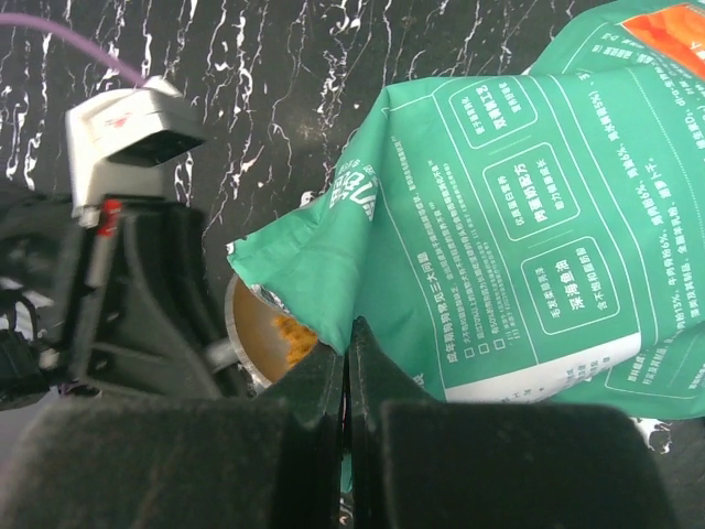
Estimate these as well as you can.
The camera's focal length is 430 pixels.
1. Now determine: the spot at pixel <139, 312> or the spot at pixel <635, 500>, which is farther from the camera?
The spot at pixel <139, 312>.
2. How far does the camera sit from the spot at pixel <109, 36>, in cm? No need to be exact.
51 cm.
3. So how far away from us is the spot at pixel <403, 162> in this picture, in cm? No need to be exact.
18 cm.
4. Give me the range from the camera to the spot at pixel <415, 111>. [cm] No need to be exact.
18 cm.
5. In this picture, how far from the camera is the spot at pixel <313, 310>, in cm? No need to be exact.
13 cm.
